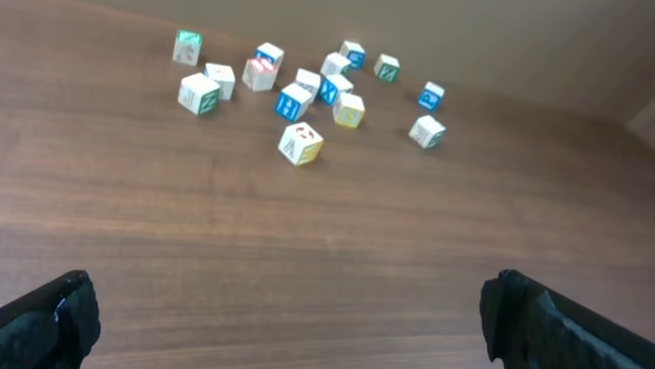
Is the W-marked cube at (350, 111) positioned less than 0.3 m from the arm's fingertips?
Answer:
No.
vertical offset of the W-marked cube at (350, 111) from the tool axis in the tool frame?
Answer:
0.114 m down.
